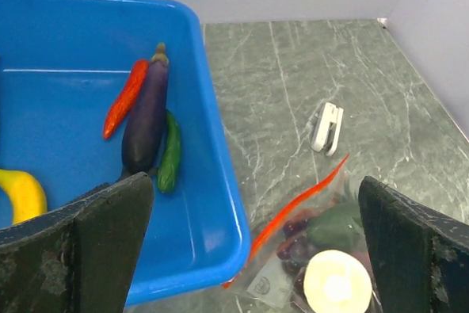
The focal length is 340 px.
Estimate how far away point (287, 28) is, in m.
0.755
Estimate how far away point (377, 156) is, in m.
0.633
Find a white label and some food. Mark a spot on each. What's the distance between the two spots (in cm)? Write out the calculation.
White label: pixel (270, 288), depth ~ 44.6 cm
Food: pixel (125, 101), depth ~ 48.9 cm
Gap in the image plane ~ 32.4 cm
Depth gap = 48.9 - 44.6 = 4.3 cm
Distance = sqrt(gap in the image plane**2 + depth gap**2) = sqrt(32.4**2 + 4.3**2) = 32.7 cm
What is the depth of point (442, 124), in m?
0.747
